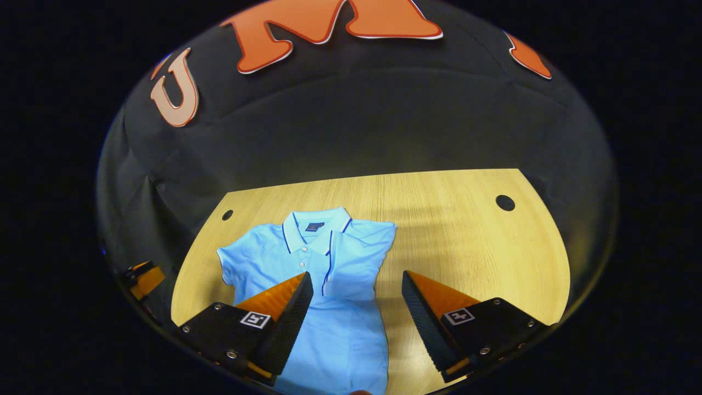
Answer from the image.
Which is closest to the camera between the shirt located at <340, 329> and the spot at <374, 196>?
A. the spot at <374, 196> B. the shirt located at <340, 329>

B.

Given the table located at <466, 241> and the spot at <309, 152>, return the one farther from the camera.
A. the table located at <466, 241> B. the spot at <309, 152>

B.

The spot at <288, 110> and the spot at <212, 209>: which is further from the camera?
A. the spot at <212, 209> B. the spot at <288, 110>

A.

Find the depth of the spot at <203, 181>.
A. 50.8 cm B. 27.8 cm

A.

